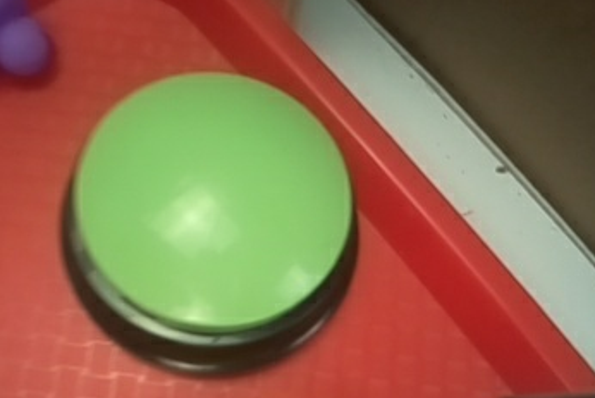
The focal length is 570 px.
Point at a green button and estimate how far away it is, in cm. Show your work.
Position in the image: (214, 202)
Endpoints: (118, 105), (307, 295)
Apparent size = sqrt((307 - 118)^2 + (295 - 105)^2) = 268 px
Physical size: about 6.8 cm
Distance = focal length * physical size / apparent size = 570 * 6.8 / 268 = 14.5 cm
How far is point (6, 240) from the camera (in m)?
0.170
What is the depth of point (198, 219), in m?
0.137
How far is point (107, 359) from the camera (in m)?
0.164
